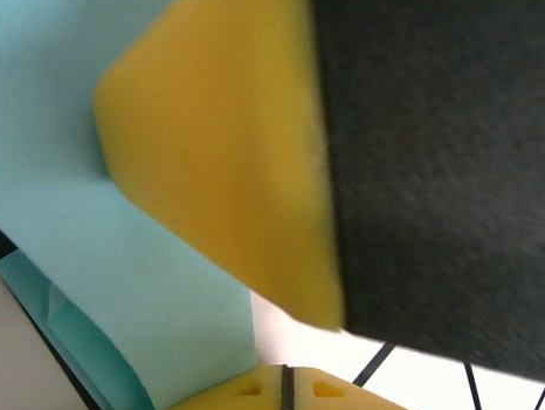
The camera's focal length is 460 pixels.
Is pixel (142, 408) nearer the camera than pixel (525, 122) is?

no

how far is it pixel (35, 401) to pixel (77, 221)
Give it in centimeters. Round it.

3 cm

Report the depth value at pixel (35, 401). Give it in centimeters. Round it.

7 cm

